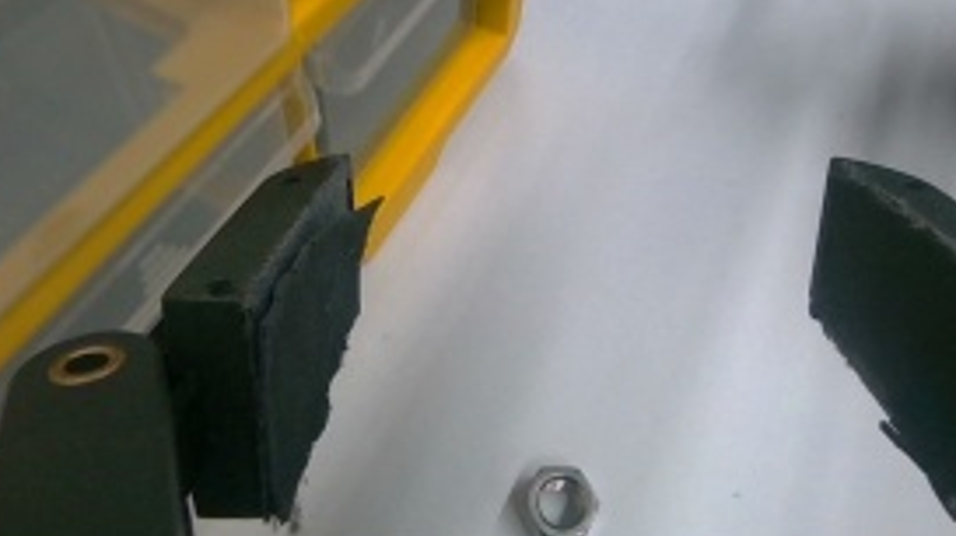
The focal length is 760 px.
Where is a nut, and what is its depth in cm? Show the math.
Pixel: (558, 506)
Endpoints: (520, 507), (597, 507)
Size in the image = 597 − 520 = 77 px
Physical size ≈ 2.3 cm
Distance = focal length × physical size / size in the image = 760 × 2.3 / 77 = 22.7 cm
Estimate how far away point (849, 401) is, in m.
0.266
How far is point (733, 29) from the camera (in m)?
0.381
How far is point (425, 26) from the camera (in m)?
0.272
